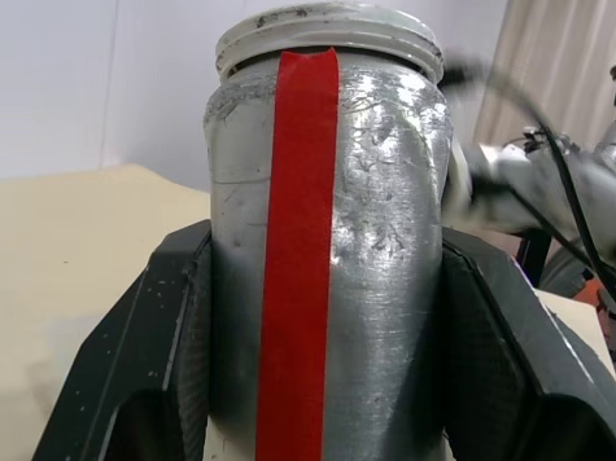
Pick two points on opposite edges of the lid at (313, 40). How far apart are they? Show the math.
Physical size ≈ 3.8 cm
Edge pixels: (221, 40), (435, 42)
Apparent size = √((435 − 221)² + (42 − 40)²) = 214 px
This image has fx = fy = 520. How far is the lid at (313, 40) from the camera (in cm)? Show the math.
Depth = focal length × physical size ÷ apparent size = 520 × 3.8 ÷ 214 = 9.2 cm
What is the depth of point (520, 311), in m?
0.07
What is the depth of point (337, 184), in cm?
7.6
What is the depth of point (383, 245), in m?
0.07
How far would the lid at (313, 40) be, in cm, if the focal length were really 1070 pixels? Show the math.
Depth = focal length × physical size ÷ apparent size = 1070 × 3.8 ÷ 214 = 19.0 cm
